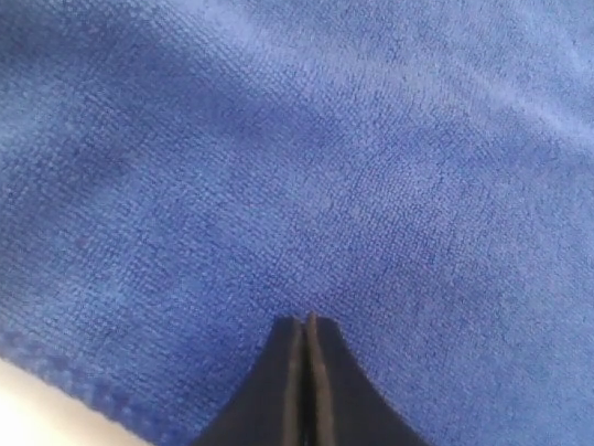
For this image, is the blue towel located at (387, 160) less than 110 mm away from the camera? Yes or no? Answer 'NOT_FOUND' if you can't see it.

no

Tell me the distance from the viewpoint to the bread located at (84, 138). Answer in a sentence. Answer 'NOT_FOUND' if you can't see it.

NOT_FOUND

